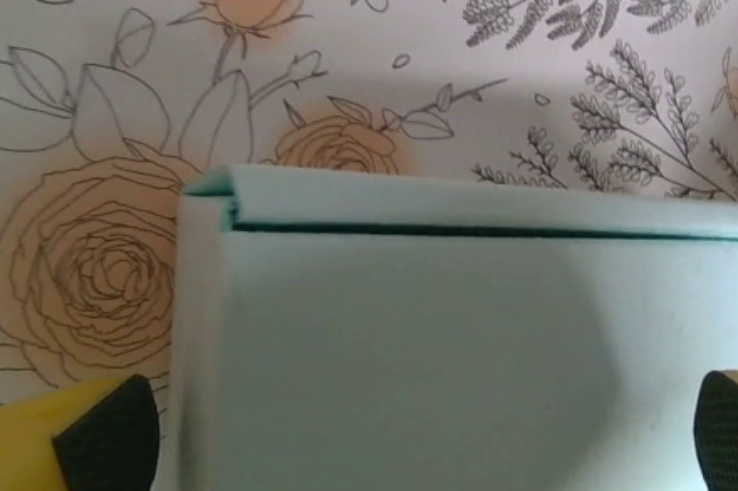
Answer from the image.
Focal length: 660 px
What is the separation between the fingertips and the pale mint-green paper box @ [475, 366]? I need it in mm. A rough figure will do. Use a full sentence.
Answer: Right now, the pale mint-green paper box @ [475, 366] is 11 mm from the gripper tips.
